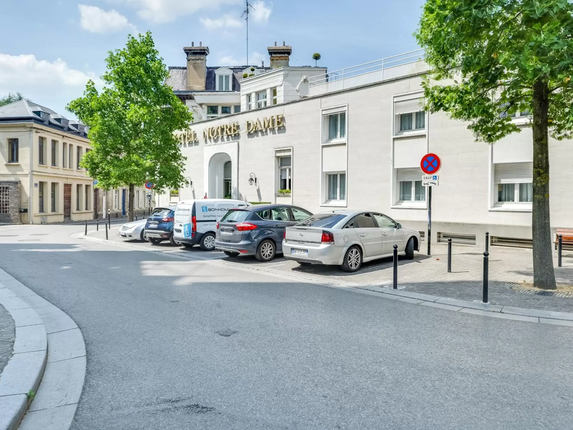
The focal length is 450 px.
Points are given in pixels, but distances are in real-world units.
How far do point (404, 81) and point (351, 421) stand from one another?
55.2 ft

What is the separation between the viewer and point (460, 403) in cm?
380

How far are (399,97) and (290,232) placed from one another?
32.5ft

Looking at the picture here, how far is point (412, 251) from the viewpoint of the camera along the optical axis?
41.5ft

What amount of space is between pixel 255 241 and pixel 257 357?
25.8 ft

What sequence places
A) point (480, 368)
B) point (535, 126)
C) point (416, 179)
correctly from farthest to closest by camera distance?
point (416, 179), point (535, 126), point (480, 368)

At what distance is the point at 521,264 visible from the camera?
11734 mm

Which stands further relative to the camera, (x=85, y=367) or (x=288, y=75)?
(x=288, y=75)

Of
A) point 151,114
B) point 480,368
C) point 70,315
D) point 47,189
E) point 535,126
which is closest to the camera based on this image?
point 480,368

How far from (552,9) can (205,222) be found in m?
11.8

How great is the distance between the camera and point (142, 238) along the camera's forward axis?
1974cm

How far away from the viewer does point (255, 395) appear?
13.0 ft

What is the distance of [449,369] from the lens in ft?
15.1

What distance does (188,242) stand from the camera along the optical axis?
613 inches

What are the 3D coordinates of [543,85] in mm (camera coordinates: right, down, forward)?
(4851, -2448, 8355)

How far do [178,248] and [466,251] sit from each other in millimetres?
10336

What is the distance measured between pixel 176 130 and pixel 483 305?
28097 mm

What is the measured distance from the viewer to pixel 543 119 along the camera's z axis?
27.8 ft

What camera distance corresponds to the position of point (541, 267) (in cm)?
854

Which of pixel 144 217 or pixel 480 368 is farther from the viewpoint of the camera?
pixel 144 217

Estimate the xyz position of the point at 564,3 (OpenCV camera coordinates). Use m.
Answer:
(4.20, -3.19, 6.68)

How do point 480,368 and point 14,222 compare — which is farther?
point 14,222

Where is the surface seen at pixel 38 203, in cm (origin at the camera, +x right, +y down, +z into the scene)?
(-1942, -90, 3547)
